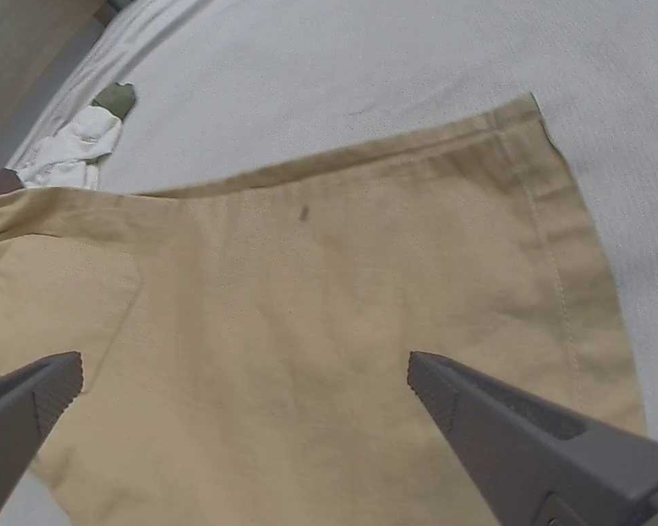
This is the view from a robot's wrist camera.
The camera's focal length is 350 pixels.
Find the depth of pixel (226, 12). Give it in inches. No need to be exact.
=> 16 inches.
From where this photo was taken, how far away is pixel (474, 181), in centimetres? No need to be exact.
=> 17 centimetres.
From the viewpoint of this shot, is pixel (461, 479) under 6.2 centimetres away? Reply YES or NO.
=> NO.
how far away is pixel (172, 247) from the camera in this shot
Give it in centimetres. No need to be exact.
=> 24 centimetres.
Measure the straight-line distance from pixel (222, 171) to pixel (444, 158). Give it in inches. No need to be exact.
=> 7 inches.
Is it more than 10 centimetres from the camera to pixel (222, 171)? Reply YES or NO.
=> YES.
